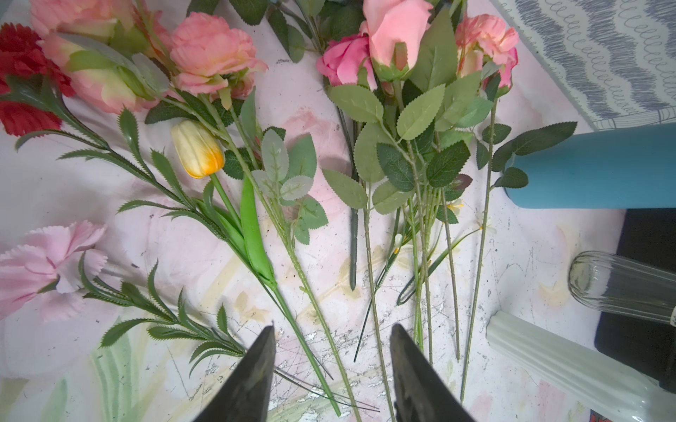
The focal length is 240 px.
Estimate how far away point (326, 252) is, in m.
0.27
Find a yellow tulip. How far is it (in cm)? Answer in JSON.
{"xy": [197, 149], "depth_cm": 18.6}
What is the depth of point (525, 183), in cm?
27.3
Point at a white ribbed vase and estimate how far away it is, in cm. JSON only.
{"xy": [570, 368], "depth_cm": 28.0}
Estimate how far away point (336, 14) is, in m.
0.23
